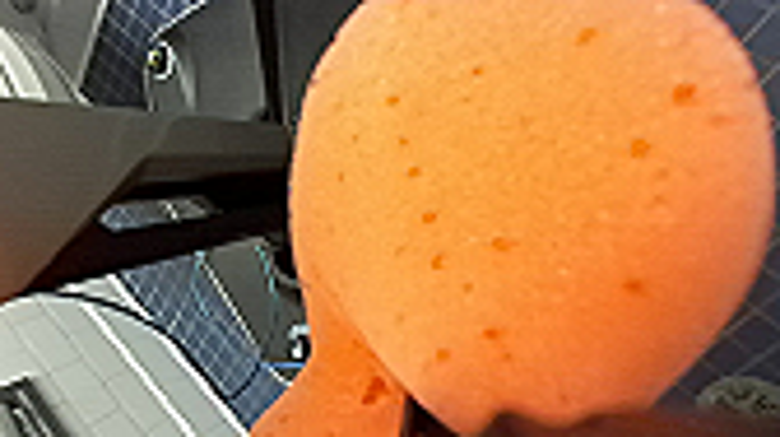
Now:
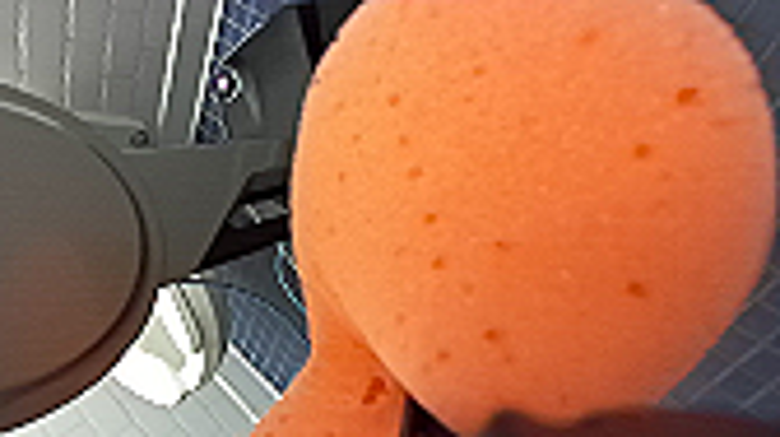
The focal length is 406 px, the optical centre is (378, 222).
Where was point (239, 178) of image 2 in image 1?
[125, 164]
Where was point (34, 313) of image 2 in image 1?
out of view
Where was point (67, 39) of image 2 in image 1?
out of view
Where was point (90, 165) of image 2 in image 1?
out of view
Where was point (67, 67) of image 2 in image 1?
out of view
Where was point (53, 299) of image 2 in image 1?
out of view
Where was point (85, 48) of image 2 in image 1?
out of view
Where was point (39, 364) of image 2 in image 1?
out of view
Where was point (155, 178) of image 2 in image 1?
out of view
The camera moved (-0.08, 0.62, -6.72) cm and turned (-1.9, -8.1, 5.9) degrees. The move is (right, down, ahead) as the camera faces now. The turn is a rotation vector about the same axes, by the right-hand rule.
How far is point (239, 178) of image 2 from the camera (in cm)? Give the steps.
Same point in image 1: (125, 164)
Lens distortion: small
Without the rotation = (125, 164) rotated by (1.9, 8.1, -5.9) degrees = (193, 177)
Parallax in x = 193 - 239 = -46 px
Pixels from centre = 193 - 378 = -185 px
Depth = (focal length · move right - pixels from centre · move ahead) / parallax = (406 · (-0.08) - (-185) · (-6.72)) / (-46) = (-32.48 - 1243.2) / (-46) = -1275.68 / (-46) = 27.7 cm
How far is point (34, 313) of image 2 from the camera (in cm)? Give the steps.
Same point in image 1: out of view, so can't triangulate
Estimated depth ≈ 15.0 cm
